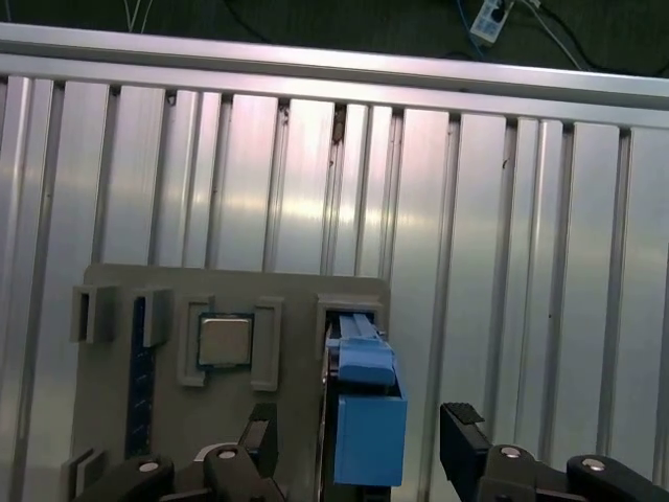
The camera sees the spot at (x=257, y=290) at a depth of 27.7 cm.
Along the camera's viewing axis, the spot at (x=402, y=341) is 28.4 cm out.
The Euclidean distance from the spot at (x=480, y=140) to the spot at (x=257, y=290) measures 18.5 cm.
